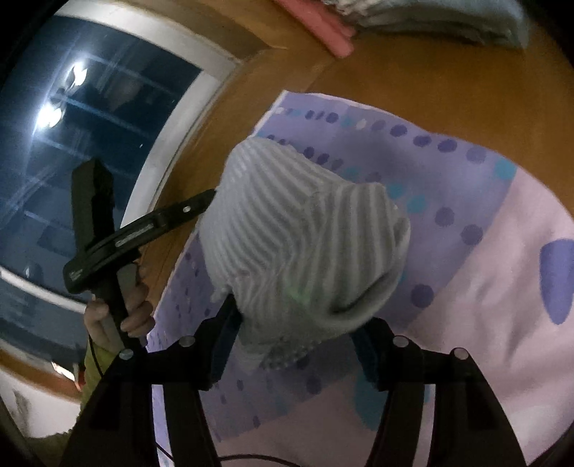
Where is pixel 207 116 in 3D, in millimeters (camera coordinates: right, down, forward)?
(-109, -165, 246)

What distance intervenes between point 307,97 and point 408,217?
19.5 centimetres

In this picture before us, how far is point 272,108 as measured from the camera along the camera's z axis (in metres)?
0.262

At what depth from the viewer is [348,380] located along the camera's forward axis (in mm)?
111

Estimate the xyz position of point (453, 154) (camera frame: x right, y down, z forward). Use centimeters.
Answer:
(9.8, -5.1, 9.7)

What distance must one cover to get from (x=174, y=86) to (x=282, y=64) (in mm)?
188

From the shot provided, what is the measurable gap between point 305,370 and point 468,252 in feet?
0.411

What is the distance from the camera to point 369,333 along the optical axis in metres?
0.083

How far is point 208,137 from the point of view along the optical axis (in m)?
0.262

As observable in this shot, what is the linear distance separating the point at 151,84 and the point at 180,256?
30.8 centimetres

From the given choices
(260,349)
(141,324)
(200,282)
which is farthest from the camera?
(200,282)

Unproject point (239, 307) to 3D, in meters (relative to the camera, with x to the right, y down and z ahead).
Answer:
(-0.026, 0.035, 0.112)

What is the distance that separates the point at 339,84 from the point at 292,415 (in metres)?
0.343

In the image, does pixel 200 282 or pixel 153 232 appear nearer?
pixel 153 232

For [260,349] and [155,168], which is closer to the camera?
[260,349]

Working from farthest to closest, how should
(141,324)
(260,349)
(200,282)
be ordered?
(200,282), (141,324), (260,349)

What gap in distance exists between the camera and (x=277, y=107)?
256 mm

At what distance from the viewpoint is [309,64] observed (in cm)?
24.3

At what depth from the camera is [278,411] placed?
135mm

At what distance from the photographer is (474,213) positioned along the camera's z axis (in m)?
0.084

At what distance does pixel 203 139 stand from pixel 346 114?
0.627 feet

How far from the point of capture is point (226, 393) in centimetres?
17.9

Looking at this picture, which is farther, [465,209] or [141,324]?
[141,324]
